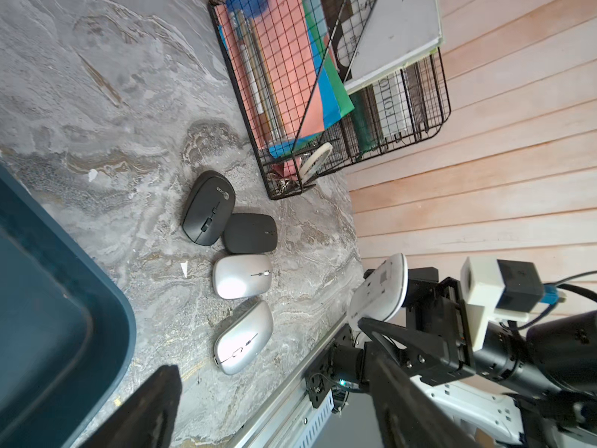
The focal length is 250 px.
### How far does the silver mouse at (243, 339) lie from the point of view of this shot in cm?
33.8 centimetres.

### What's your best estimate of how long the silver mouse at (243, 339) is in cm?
10.2 centimetres.

